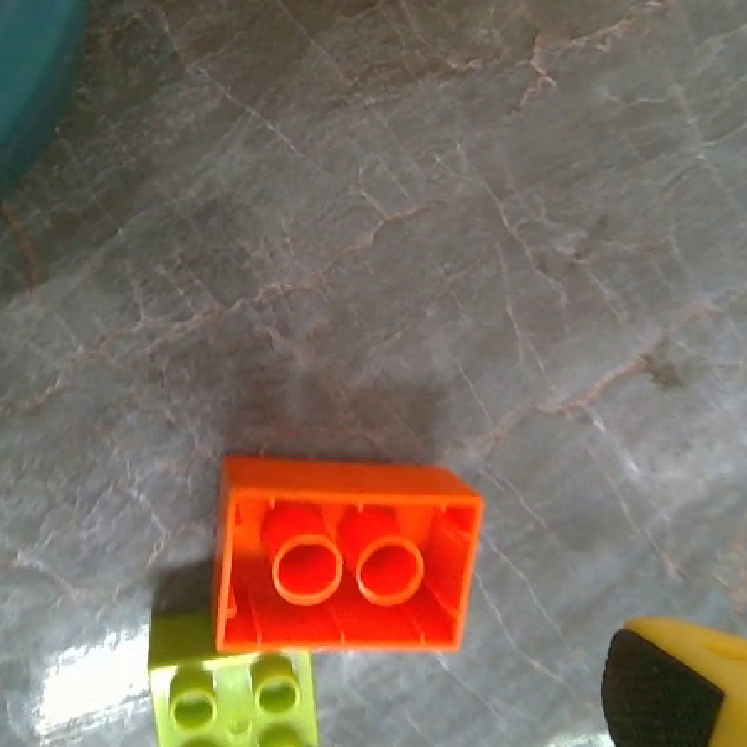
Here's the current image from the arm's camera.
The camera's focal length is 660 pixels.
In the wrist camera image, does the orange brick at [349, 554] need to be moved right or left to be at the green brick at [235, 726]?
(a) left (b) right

a

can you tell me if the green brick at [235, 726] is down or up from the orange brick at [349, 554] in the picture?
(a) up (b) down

b

